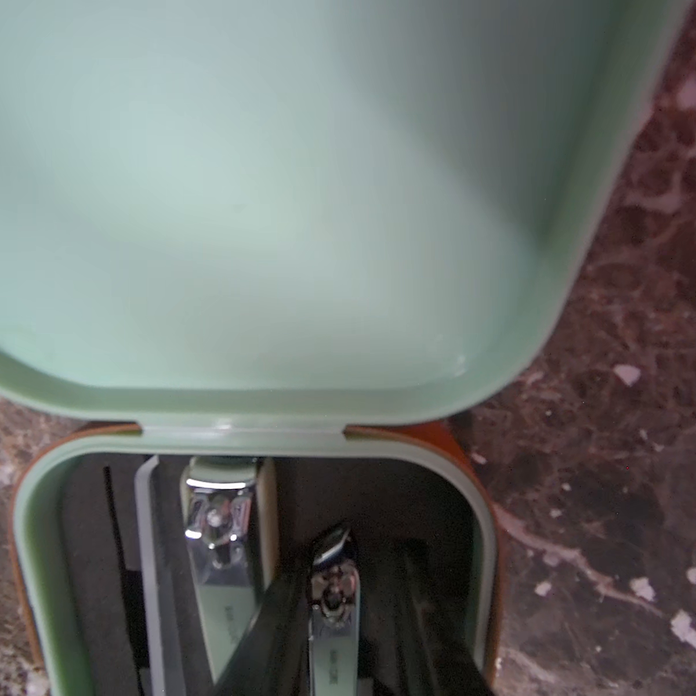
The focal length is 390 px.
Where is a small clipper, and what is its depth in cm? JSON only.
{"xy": [225, 484], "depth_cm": 7.8}
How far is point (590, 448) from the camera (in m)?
0.10
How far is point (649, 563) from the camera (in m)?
0.11
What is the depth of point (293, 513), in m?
0.10
